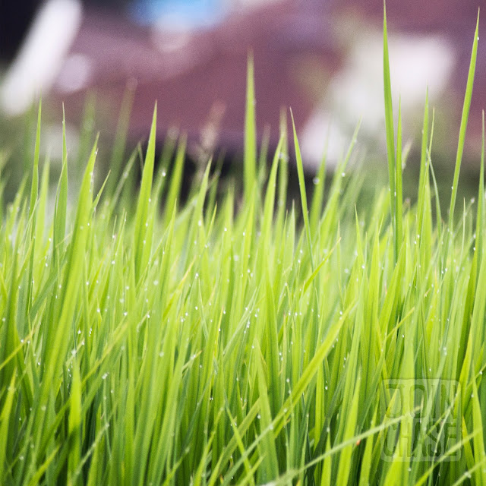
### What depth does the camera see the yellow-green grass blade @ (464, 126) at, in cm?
66.0 cm

